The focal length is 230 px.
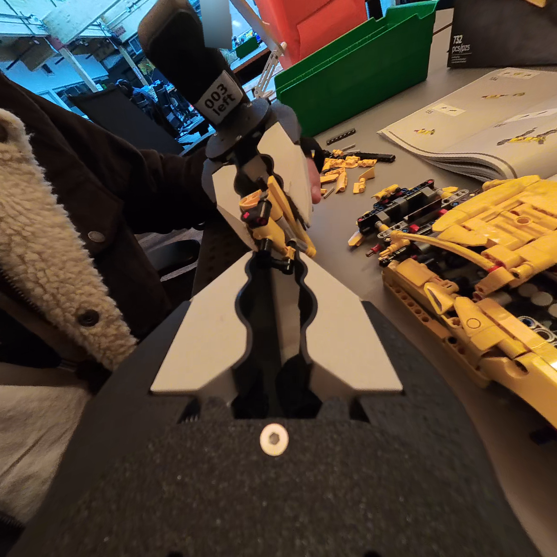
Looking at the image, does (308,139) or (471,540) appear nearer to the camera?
(471,540)

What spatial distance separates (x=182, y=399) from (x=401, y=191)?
0.905ft

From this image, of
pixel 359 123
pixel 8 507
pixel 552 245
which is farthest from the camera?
pixel 359 123

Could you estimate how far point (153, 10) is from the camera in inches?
6.08

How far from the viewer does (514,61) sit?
345 millimetres

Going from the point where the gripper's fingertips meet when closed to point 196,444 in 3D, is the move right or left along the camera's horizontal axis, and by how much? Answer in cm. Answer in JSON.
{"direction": "left", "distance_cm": 1.6}

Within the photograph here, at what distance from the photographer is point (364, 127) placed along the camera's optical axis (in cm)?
43.6

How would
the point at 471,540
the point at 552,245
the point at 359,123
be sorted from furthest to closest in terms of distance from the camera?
1. the point at 359,123
2. the point at 552,245
3. the point at 471,540

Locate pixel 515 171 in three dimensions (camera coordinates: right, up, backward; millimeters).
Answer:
(206, 93, -203)

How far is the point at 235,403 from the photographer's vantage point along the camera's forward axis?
7.18 inches

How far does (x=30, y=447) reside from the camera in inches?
7.25

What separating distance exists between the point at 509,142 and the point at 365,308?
26.4 cm

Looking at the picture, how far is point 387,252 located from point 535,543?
6.54 inches

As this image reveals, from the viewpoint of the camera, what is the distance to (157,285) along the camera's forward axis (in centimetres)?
31.6

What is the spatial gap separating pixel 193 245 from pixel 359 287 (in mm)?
367

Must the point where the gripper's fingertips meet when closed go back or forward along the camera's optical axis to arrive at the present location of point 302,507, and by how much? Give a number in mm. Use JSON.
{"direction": "back", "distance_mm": 111}

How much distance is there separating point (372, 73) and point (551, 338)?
20.41 inches

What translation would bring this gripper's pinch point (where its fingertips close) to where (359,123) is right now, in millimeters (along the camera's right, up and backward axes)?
(159, 287, -303)

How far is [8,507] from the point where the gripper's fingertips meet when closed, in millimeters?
254

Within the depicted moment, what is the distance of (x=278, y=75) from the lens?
1.897ft

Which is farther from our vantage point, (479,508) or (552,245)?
(552,245)

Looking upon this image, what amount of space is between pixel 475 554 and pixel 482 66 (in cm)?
60.9

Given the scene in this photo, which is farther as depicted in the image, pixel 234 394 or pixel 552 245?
pixel 552 245

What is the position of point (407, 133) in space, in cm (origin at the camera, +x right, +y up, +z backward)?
(19.6, 22.2, -35.6)

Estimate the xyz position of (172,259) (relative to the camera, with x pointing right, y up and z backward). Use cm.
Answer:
(-21.4, 3.8, -47.1)

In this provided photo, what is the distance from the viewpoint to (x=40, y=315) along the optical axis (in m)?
0.194

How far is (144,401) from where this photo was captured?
6.0 cm
